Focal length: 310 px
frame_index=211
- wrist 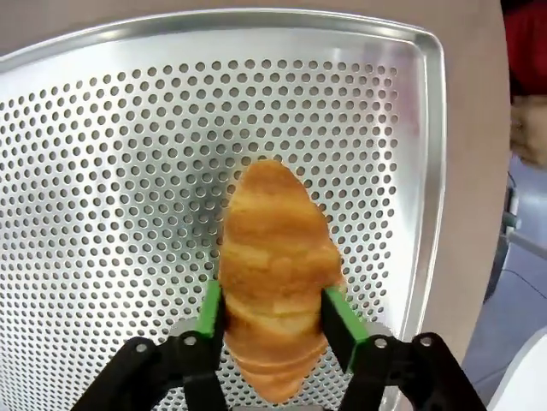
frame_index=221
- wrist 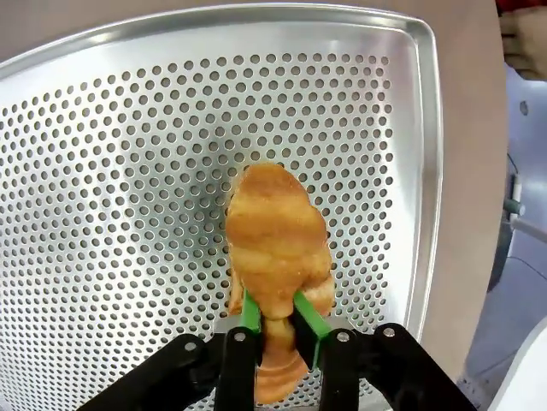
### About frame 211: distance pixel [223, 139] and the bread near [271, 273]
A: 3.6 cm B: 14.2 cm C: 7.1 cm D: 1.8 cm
C

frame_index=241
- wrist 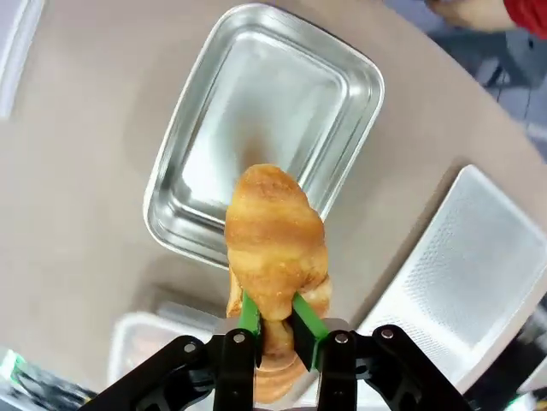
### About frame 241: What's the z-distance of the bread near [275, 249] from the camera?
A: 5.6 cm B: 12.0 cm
B

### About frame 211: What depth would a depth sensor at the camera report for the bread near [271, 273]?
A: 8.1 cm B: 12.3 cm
B

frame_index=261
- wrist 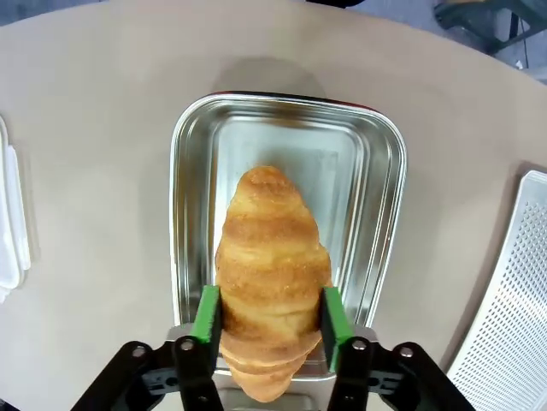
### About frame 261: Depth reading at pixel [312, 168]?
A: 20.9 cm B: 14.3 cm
A

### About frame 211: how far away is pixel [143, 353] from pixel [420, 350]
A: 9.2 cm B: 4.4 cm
A

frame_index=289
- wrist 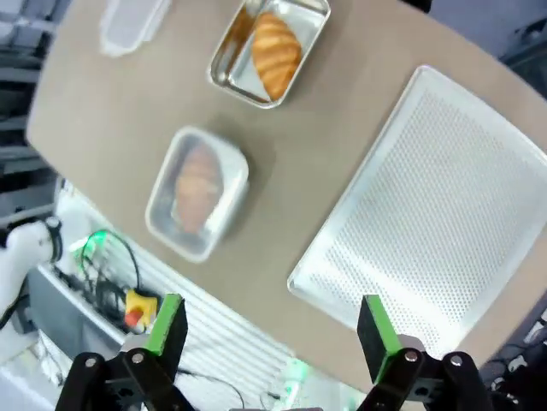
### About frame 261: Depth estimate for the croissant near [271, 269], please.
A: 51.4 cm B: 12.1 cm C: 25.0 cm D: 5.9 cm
B

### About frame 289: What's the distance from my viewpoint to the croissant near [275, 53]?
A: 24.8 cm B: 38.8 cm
B

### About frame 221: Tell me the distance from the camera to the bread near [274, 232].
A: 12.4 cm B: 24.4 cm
A

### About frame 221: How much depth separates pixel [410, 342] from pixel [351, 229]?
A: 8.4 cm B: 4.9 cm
A

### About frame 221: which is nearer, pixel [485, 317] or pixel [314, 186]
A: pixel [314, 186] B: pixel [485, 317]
A

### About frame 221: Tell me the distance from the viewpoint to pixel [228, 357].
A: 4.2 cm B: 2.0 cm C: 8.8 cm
C

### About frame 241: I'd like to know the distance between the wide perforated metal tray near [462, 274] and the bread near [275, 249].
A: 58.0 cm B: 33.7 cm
B

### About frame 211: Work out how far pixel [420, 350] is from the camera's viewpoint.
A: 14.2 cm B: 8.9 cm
B

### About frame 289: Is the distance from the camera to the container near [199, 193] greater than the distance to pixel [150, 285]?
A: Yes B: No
B

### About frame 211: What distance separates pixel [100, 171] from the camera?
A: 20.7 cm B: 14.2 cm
B

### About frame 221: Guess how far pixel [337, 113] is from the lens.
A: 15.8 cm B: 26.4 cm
A

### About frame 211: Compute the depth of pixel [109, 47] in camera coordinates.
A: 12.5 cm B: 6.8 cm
A

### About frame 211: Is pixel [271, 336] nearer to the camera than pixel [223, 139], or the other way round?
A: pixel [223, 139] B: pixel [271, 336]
B

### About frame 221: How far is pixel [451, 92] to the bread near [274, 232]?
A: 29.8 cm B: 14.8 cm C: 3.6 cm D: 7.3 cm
B

